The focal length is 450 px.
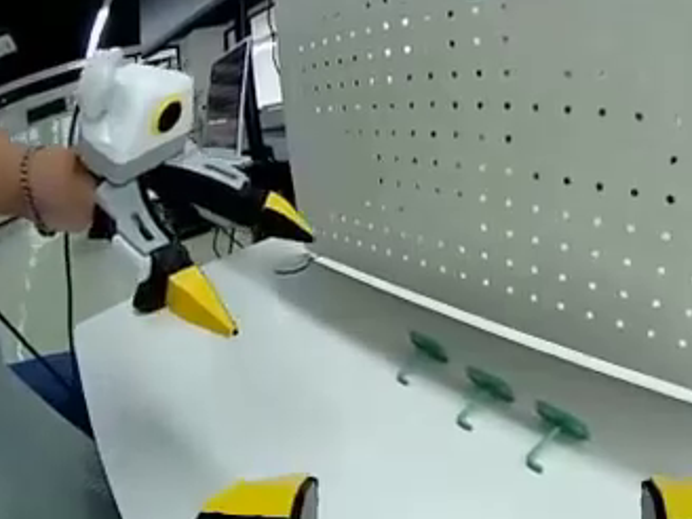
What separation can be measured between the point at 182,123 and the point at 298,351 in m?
0.235

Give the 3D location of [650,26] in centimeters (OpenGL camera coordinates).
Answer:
(17.1, 14.7, -19.6)

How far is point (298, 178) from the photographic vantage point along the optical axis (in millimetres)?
591

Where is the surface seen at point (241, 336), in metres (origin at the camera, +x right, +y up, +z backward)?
(-0.115, -0.080, -0.469)

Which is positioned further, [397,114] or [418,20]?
[397,114]

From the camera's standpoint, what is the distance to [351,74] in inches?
17.15

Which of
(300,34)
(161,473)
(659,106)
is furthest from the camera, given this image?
(300,34)

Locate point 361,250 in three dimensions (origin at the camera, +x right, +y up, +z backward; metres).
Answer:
(0.018, 0.011, -0.524)

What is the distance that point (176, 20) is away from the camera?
825 mm

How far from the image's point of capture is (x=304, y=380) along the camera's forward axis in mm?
379

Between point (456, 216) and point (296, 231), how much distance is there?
0.468ft

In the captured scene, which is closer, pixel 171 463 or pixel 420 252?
pixel 171 463

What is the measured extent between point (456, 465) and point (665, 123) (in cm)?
25.7

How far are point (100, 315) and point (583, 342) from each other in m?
0.622

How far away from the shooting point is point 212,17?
29.95 inches

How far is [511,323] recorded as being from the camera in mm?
374

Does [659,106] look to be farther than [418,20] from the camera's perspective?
No

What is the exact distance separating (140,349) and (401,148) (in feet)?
1.198

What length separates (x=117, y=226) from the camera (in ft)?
0.845

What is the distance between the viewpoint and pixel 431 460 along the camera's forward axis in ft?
0.889

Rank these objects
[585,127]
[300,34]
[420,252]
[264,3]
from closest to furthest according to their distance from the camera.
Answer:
[585,127] → [420,252] → [300,34] → [264,3]

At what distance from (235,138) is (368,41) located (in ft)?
1.747

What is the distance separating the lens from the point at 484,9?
0.288 meters
